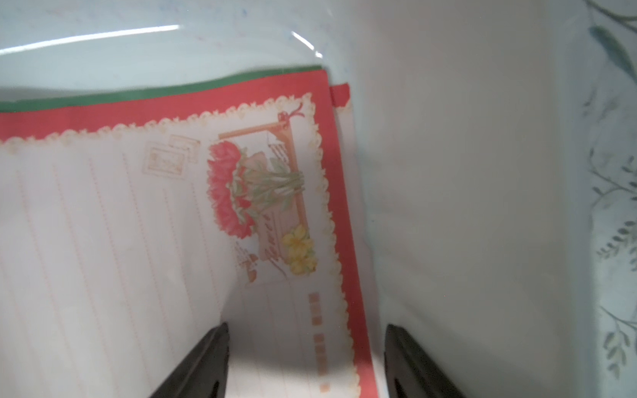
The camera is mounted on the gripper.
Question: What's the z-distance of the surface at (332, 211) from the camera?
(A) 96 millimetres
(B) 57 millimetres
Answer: A

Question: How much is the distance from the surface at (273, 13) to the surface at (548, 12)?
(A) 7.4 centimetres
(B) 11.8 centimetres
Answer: B

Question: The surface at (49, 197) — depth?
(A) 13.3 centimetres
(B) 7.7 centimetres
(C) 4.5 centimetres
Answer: B

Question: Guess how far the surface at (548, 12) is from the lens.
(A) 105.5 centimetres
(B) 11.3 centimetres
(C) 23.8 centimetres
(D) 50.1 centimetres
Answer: B

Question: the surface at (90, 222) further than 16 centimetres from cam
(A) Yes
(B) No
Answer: B

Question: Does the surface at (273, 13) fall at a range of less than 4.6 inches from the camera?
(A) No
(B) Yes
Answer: B

